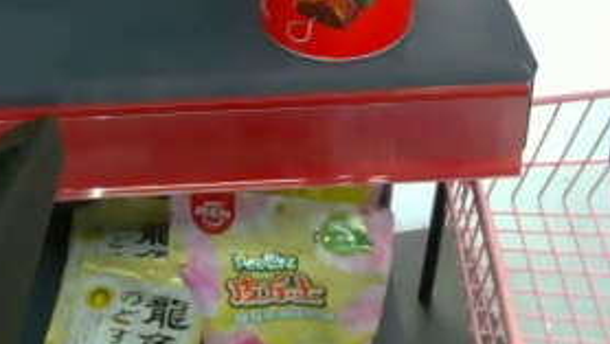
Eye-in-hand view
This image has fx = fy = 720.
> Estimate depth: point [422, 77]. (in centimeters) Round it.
30 cm
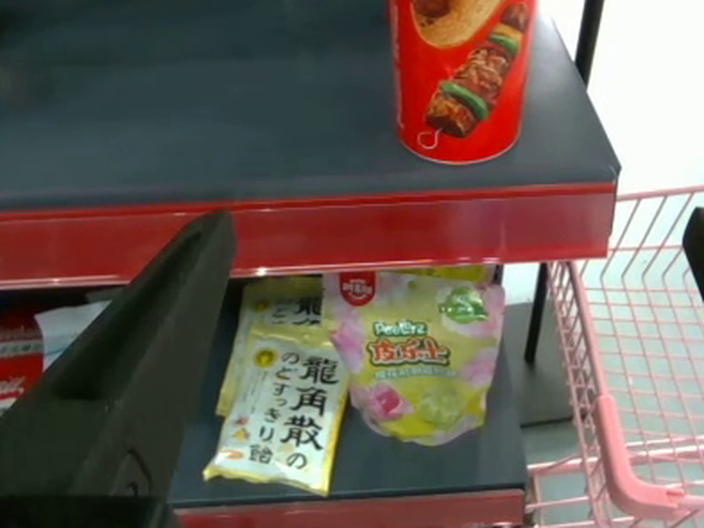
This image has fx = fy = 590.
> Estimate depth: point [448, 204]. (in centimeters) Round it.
29 cm
